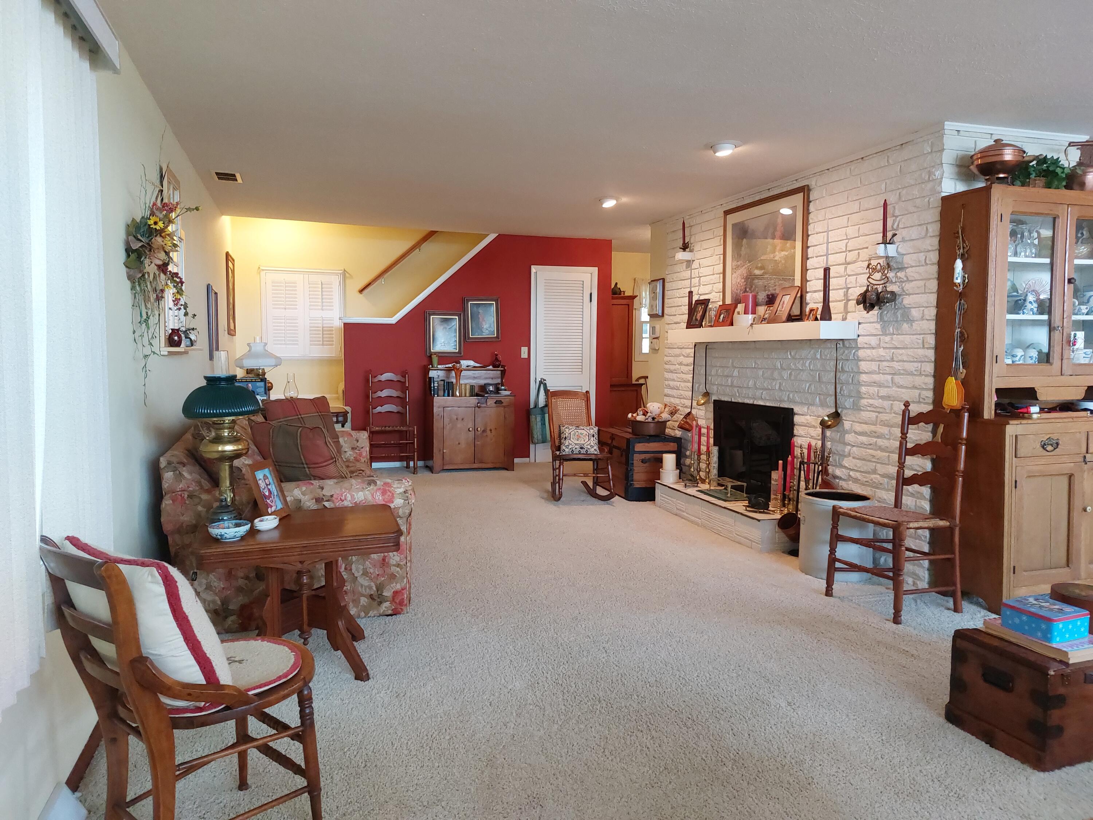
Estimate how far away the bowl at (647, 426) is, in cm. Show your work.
Endpoints: (631, 427), (666, 428)
Actual size ≈ 29.4 cm
Size in the image = √((666 − 631)² + (428 − 427)²) = 35 px
Focal length ≈ 760 px
Distance from the camera = focal length × actual size / size in the image = 760 × 29.4 / 35 = 638.4 cm
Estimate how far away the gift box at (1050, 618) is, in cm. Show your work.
Endpoints: (1002, 603), (1088, 634)
Actual size ≈ 29.4 cm
Size in the image = √((1088 − 1002)² + (634 − 603)²) = 91 px
Distance from the camera = focal length × actual size / size in the image = 760 × 29.4 / 91 = 245.5 cm
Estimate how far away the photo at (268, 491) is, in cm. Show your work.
Endpoints: (258, 461), (279, 516)
Actual size ≈ 23.4 cm
Size in the image = √((279 − 258)² + (516 − 461)²) = 59 px
Distance from the camera = focal length × actual size / size in the image = 760 × 23.4 / 59 = 301.4 cm
